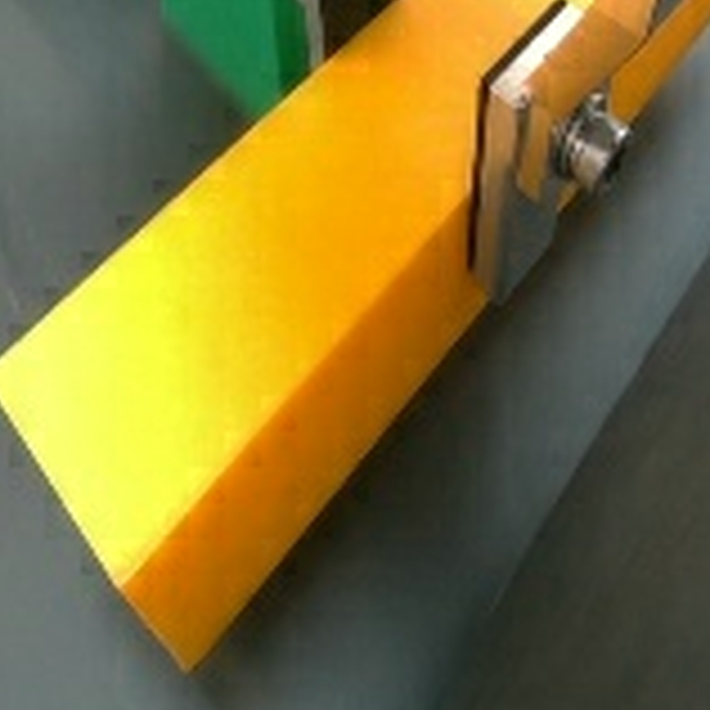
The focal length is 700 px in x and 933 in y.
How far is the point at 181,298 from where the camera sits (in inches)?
5.03

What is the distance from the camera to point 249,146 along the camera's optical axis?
0.142m

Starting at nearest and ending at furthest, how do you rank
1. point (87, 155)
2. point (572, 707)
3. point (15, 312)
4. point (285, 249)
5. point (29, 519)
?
1. point (572, 707)
2. point (285, 249)
3. point (29, 519)
4. point (15, 312)
5. point (87, 155)

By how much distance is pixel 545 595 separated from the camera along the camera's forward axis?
132mm

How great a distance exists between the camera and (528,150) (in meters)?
0.121

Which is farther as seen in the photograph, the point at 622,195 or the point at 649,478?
the point at 622,195

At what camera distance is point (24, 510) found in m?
0.161

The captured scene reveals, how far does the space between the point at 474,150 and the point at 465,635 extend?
75 millimetres

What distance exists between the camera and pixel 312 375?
122mm

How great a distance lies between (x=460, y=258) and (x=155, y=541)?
0.240ft

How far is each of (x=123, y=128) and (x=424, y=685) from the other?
143 mm

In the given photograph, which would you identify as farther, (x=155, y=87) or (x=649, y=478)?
(x=155, y=87)

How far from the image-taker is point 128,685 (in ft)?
0.477

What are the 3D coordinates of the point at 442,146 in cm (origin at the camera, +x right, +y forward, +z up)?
(1.8, 14.1, 3.2)

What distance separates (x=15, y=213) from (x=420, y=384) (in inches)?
4.65

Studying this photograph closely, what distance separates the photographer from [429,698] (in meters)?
0.142

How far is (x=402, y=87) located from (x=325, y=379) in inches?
2.09

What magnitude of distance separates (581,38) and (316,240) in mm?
54

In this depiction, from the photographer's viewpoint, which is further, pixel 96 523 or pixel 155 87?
pixel 155 87

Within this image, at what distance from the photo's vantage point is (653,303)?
17.8cm

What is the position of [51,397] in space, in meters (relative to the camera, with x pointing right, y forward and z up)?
(-0.051, 0.121, -0.005)

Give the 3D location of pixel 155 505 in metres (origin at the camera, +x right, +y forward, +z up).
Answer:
(-0.031, 0.113, -0.018)

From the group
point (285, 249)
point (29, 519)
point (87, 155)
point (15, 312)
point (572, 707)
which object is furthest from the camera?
point (87, 155)
